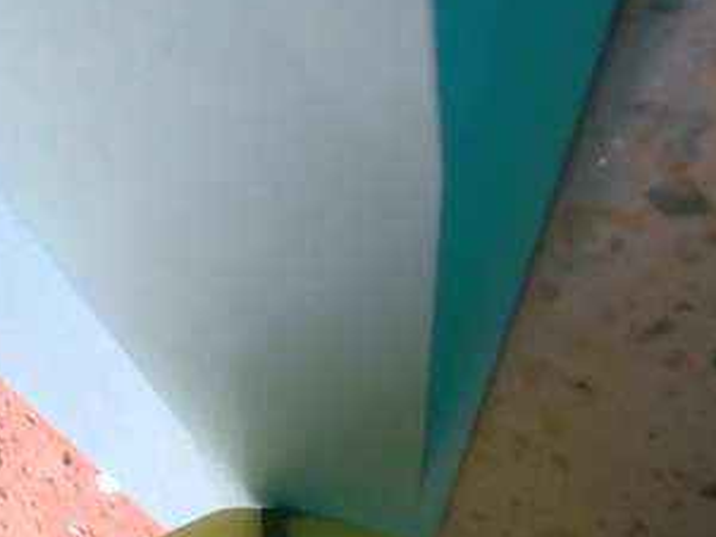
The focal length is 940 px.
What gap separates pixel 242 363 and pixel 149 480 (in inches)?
1.28

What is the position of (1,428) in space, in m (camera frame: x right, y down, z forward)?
(-0.052, 0.023, 0.133)

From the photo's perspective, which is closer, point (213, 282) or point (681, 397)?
point (681, 397)

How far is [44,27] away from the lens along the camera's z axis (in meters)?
0.081

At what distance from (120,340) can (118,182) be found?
0.068 feet

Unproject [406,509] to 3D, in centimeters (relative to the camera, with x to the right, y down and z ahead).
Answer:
(0.4, 2.0, 8.0)

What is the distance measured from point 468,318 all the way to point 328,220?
0.48 inches

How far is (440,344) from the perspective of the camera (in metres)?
0.068

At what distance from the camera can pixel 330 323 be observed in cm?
7.3

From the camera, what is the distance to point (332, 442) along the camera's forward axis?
0.265 feet

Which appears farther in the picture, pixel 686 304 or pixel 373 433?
pixel 373 433

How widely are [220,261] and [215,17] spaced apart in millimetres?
22

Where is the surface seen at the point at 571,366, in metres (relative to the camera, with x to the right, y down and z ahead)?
(0.014, 0.006, 0.063)

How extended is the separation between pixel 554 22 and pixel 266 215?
0.029m

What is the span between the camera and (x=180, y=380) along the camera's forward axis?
3.64 inches

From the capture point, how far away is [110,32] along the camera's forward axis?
7.5 cm

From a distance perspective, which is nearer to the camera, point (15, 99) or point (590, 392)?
point (590, 392)

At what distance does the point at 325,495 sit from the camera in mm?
86

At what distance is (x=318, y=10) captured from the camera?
60 millimetres

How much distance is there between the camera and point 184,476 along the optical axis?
0.335 feet
